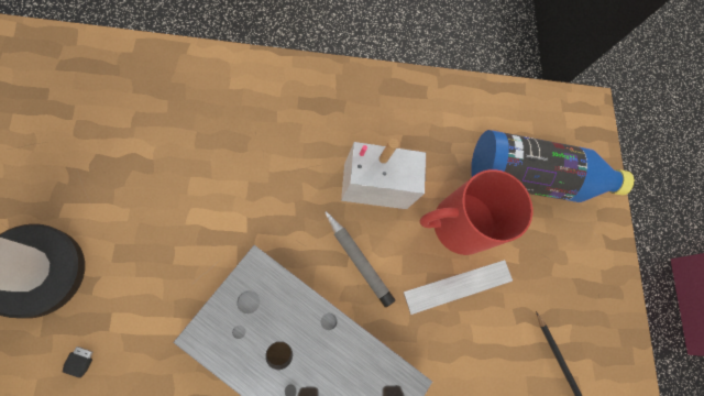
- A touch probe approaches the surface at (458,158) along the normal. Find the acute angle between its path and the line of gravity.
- 0 degrees.
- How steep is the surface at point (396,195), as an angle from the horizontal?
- 89 degrees.
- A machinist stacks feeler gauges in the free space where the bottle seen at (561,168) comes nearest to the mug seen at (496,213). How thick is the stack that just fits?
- 0.2 inches.
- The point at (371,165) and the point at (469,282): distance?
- 7.1 inches.
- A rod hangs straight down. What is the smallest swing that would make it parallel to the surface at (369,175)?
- 90 degrees.
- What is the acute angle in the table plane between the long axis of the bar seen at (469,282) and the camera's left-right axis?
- 17 degrees.
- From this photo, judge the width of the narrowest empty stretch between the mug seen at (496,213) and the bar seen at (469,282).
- 0.7 inches.
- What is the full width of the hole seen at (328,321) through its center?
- 0.6 inches.
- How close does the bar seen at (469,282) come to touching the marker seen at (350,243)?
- 0.5 inches.
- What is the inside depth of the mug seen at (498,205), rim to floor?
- 3.1 inches.
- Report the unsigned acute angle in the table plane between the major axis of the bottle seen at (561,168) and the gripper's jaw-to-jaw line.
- 8 degrees.
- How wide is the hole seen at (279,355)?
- 1.0 inches.
